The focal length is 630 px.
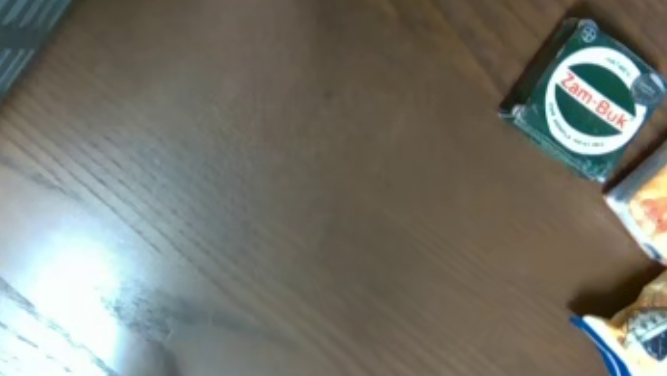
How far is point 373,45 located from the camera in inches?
13.70

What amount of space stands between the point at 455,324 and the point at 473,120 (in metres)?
0.119

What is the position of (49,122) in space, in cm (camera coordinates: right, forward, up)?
(-15.4, 32.4, 3.6)

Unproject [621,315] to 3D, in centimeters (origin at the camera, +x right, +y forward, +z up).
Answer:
(16.1, 37.2, -7.2)

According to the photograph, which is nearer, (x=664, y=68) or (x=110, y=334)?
(x=110, y=334)

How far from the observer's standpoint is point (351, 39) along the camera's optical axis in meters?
0.346

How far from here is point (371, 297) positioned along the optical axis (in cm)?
36.7

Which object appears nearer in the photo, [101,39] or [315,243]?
[101,39]

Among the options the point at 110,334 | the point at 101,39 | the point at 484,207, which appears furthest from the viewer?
the point at 484,207

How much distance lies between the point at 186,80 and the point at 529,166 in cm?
19.9

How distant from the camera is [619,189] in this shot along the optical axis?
1.200 ft

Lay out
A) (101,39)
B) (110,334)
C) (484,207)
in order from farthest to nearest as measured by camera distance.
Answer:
(484,207) > (110,334) > (101,39)

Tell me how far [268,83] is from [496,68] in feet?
0.416

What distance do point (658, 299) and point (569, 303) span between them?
45mm

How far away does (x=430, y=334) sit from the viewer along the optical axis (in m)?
0.376

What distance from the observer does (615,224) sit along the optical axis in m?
0.385

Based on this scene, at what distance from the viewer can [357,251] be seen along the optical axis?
1.187 ft

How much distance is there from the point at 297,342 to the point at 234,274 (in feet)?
0.180

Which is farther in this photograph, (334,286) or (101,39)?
(334,286)

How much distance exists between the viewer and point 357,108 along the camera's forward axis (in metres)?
0.351

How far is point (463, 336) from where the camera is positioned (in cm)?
37.9

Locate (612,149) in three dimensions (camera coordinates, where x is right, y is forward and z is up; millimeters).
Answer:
(146, 351, 20)

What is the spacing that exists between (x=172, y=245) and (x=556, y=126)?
0.217 metres
